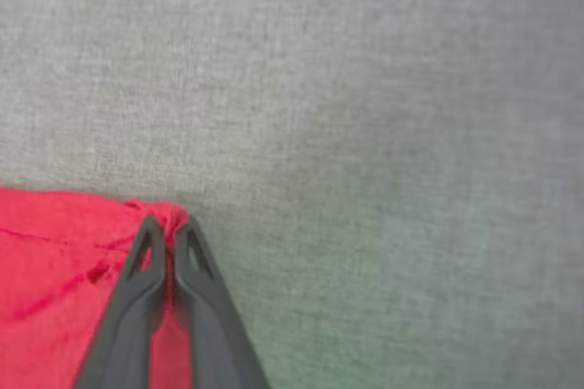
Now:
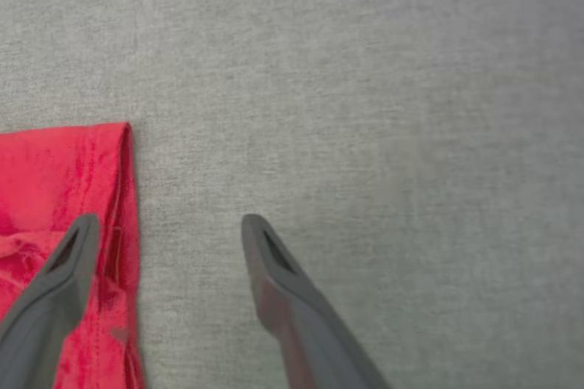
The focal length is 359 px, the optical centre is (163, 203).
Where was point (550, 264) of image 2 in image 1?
out of view
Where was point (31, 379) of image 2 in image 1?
on the gripper
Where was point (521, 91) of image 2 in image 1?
out of view
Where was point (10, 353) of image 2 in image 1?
on the gripper
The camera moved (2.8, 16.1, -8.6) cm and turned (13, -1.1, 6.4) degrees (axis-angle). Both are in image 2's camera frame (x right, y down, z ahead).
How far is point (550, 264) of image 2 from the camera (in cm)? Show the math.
Match in image 1: out of view, so can't triangulate
Depth by eye: about 12.2 cm
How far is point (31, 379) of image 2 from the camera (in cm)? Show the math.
Match in image 1: it moves with the camera, so can't triangulate
Depth by eye: about 6.4 cm
